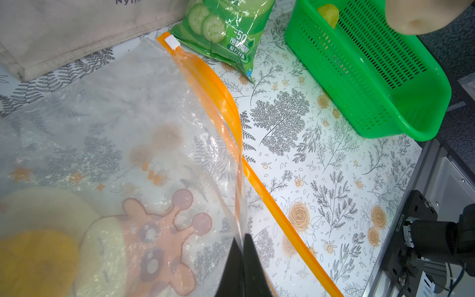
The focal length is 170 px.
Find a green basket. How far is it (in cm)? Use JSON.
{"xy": [383, 79], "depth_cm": 44.6}
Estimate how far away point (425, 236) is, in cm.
29.4
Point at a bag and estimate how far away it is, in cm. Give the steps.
Pixel: (221, 27)
Edge pixels: (183, 19), (259, 40)
Size in the image = sqrt((259 - 183)**2 + (40 - 19)**2) = 79 px
Physical size ~ 12.2 cm
Distance from the camera = focal length * physical size / size in the image = 170 * 12.2 / 79 = 26.3 cm
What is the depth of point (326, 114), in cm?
36.3
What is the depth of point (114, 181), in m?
0.213
